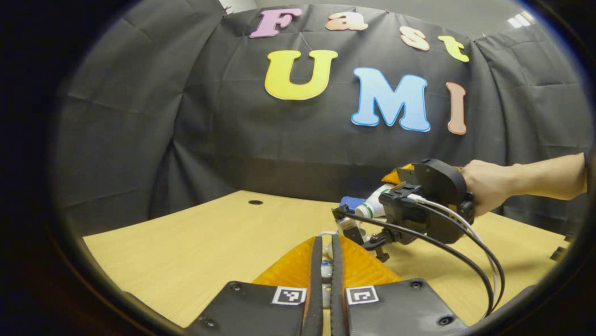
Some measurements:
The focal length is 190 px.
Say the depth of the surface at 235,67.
It's roughly 77.9 centimeters from the lens.
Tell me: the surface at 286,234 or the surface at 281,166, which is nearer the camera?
It's the surface at 286,234.
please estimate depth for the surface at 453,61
Maybe 57.8 centimeters.
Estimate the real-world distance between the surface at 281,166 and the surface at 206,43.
105.0 centimeters or so.
